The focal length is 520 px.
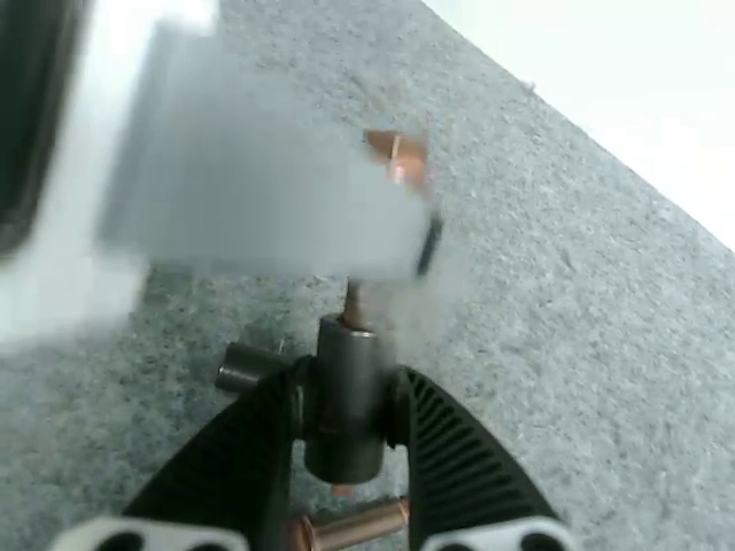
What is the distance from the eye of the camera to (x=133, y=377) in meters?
0.181

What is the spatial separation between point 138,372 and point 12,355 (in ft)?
0.129

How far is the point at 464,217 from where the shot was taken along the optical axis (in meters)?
0.303

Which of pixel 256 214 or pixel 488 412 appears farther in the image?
pixel 488 412

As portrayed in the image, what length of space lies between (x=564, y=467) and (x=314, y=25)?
13.50 inches

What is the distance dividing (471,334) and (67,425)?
16.6 centimetres

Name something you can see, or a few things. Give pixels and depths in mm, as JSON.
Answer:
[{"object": "spare sleeve", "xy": [244, 367], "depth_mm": 190}, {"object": "spare bolt", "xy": [345, 529], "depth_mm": 167}, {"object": "black sleeve", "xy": [348, 403], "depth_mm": 118}]

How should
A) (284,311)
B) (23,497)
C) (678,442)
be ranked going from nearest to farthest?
1. (23,497)
2. (284,311)
3. (678,442)

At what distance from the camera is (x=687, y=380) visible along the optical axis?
0.921 feet

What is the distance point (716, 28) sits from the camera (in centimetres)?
35.4

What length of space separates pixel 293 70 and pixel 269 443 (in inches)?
11.64

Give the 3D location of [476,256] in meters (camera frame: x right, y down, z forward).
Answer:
(0.052, -0.010, 0.284)

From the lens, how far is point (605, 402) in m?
0.250

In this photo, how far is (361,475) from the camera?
0.404 feet

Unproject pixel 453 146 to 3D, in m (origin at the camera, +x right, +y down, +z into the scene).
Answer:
(0.049, -0.087, 0.350)

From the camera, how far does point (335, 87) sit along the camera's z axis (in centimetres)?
34.4

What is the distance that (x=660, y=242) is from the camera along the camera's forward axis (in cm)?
36.2

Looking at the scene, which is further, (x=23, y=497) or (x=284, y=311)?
(x=284, y=311)
